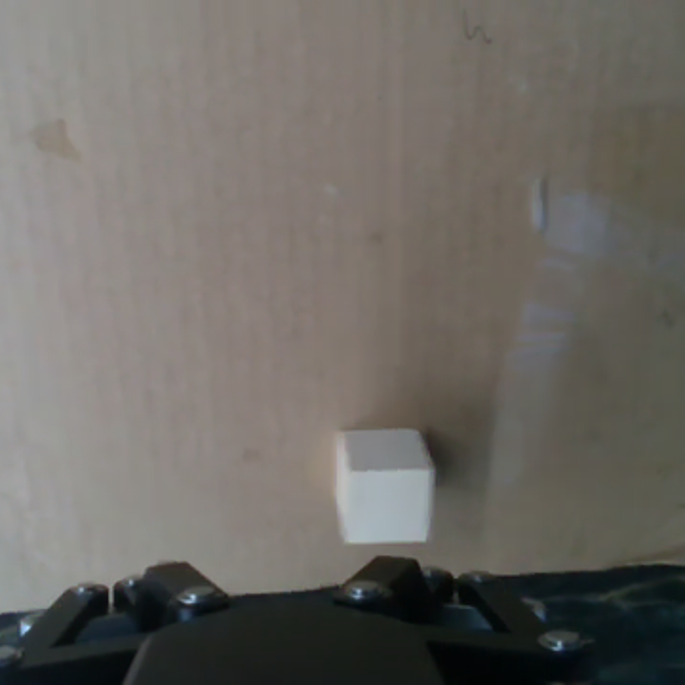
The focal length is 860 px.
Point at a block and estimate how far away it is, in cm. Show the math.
Location: (387, 469)
Endpoints: (384, 430), (384, 543)
Apparent size = 543 - 430 = 113 px
Actual size ≈ 4.0 cm
Distance from the camera = focal length · actual size / apparent size = 860 · 4.0 / 113 = 30.4 cm
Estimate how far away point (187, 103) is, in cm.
27.6
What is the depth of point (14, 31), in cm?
26.6
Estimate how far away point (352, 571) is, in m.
0.348
